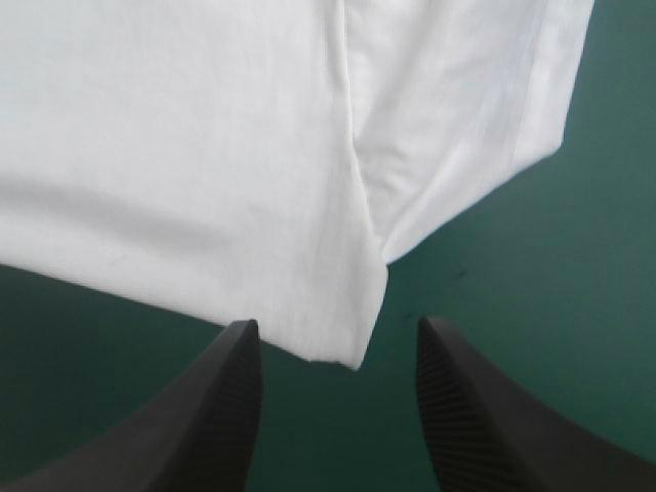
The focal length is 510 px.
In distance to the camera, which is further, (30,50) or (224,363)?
(30,50)

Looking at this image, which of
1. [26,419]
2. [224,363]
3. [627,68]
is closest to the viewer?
[224,363]

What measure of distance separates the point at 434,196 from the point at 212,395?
164 mm

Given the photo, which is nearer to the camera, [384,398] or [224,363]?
[224,363]

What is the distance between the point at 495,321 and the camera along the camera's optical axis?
0.24 m

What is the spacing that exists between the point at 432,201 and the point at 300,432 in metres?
0.14

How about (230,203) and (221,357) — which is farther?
(230,203)

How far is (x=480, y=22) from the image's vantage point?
0.20 m

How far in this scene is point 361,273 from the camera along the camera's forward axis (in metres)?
0.23

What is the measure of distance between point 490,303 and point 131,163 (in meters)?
0.18

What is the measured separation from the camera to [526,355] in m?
0.24

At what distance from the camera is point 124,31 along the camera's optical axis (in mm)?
237

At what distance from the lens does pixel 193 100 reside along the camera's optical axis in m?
0.24

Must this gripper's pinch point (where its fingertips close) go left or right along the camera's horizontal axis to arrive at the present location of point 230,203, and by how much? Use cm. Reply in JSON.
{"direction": "left", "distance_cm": 4.7}

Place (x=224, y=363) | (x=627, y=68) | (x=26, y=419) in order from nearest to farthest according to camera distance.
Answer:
(x=224, y=363) < (x=627, y=68) < (x=26, y=419)

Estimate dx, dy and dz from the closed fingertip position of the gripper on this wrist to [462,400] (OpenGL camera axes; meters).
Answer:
(0.021, 0.002, 0.037)

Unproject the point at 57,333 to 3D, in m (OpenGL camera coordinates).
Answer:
(-0.140, -0.058, -0.265)

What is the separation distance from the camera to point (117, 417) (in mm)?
268

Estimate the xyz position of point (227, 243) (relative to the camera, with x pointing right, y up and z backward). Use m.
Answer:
(-0.048, -0.010, -0.244)

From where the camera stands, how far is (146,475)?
0.06m

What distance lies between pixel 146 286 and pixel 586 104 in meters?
0.22

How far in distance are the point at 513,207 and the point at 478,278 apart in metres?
0.04

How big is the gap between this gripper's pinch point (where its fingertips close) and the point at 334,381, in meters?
0.14

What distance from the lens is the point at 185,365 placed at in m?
0.26

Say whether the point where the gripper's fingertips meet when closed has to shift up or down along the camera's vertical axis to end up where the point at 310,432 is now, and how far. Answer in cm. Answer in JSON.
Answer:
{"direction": "down", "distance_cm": 7.4}

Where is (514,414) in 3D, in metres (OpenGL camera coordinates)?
(0.028, -0.029, -0.078)
